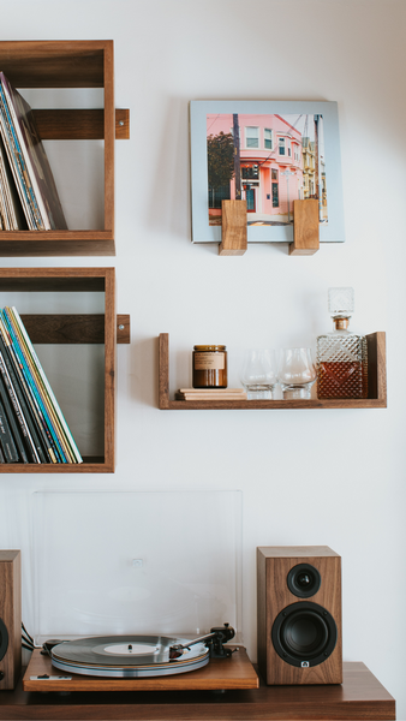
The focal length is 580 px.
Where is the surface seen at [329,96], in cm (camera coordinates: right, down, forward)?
(36, -74, 162)

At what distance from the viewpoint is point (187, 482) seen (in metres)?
1.56

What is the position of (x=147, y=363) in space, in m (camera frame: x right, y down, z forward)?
(-0.15, 0.01, 1.57)

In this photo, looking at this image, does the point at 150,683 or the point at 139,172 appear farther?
the point at 139,172

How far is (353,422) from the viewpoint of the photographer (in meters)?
1.60

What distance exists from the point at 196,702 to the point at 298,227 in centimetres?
116

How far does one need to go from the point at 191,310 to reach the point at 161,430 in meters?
0.34

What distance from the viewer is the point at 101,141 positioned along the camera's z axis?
1.58 m

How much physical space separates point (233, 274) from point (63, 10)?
2.83 ft

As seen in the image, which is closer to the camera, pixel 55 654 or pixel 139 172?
pixel 55 654

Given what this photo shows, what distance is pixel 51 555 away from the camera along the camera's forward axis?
1.53 metres

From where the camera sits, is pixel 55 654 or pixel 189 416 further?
pixel 189 416

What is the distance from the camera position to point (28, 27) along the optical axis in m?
1.58

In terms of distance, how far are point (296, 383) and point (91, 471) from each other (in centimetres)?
55

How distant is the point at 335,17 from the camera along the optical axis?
1.63 m

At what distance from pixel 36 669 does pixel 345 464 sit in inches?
36.2

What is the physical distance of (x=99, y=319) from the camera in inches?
56.6

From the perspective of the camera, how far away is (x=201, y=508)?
1.55 meters

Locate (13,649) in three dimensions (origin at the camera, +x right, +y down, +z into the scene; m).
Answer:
(-0.44, 0.67, 1.33)

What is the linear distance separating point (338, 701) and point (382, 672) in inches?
13.6

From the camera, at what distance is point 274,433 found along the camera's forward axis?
1.59 metres
